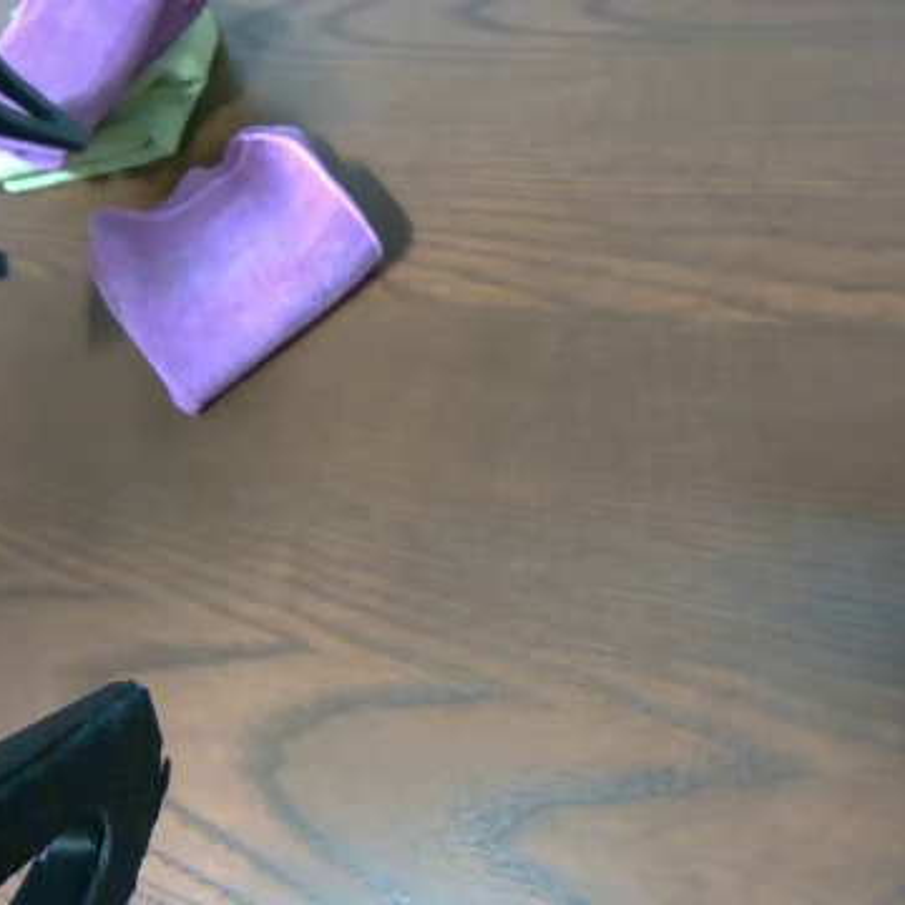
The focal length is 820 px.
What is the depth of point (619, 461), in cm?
33.8
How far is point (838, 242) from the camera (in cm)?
36.5
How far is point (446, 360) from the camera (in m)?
0.391
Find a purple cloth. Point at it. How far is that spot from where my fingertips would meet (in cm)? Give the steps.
Where the fingertips would meet: at (541, 748), depth ≈ 9.5 cm
Purple cloth: at (224, 267), depth ≈ 42.3 cm
Ahead = object depth − fingertip depth = 42.3 − 9.5 = 32.8 cm
Right of the fingertips ≈ -16.5 cm
Down from the fingertips ≈ -12.9 cm
Distance = √(ahead² + right² + down²) = √(32.8² + (-16.5)² + (-12.9)²) = 38.9 cm
